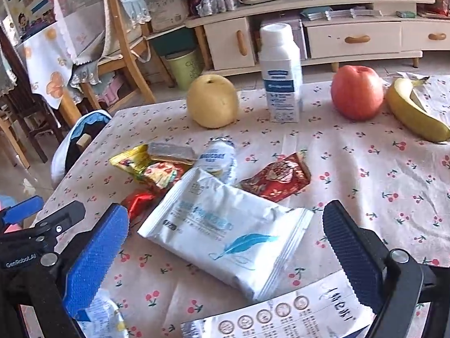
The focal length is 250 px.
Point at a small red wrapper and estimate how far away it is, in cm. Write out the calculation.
Position in the image: (277, 176)
Edges: (267, 165), (286, 198)
Size in pixels = sqrt((286 - 267)^2 + (198 - 165)^2) = 38 px
True size ≈ 4.2 cm
Distance = focal length * true size / size in pixels = 250 * 4.2 / 38 = 27.6 cm
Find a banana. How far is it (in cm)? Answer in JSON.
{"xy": [417, 110], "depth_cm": 25.7}
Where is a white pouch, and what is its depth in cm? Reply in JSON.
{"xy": [226, 229], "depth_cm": 21.6}
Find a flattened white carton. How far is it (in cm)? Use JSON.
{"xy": [267, 332], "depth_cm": 13.8}
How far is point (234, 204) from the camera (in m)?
0.23
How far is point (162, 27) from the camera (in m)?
1.47
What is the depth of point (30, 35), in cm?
107.8
